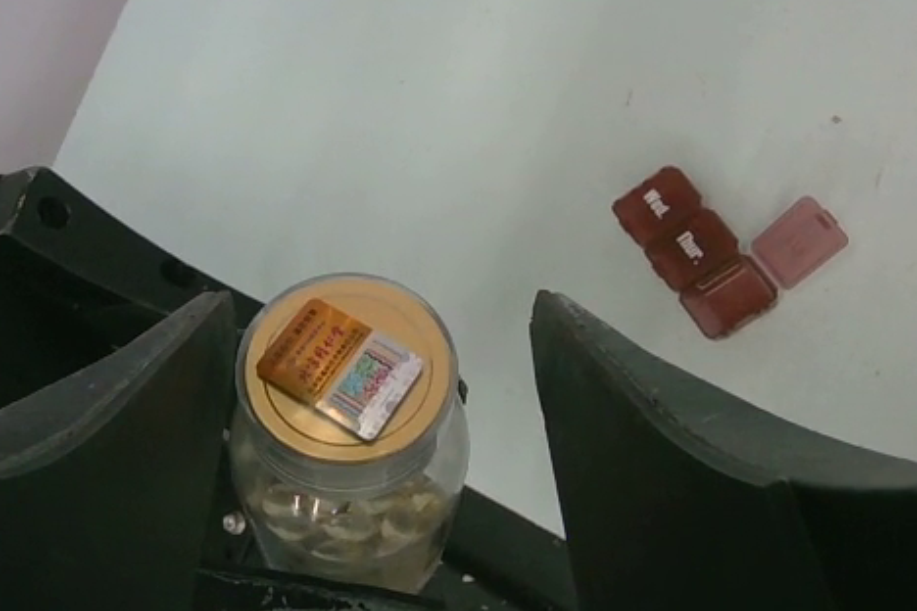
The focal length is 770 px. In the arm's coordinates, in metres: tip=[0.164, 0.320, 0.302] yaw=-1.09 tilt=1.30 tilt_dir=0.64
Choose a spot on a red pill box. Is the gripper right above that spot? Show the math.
Red pill box: at (663, 200)
Where the gripper would land: (380, 313)
Error right in the image ~ 0.010 m
Error up in the image ~ 0.114 m
Image right, in the arm's axes = (cos(yaw), sin(yaw)) = (cos(-1.09), sin(-1.09)) = (0.462, -0.887)
Image up, in the arm's axes = (-sin(yaw), cos(yaw)) = (0.887, 0.462)
Move = error right * image right + error up * image up = 0.010 * (0.462, -0.887) + 0.114 * (0.887, 0.462) = (0.106, 0.044) m
New position = tip + move = (0.164, 0.320) + (0.106, 0.044) = (0.270, 0.364) m
Distance to move = sqrt(0.106**2 + 0.044**2) = 0.115 m
Lined up (within 0.02 m)? 0.115 >= 0.02, so no
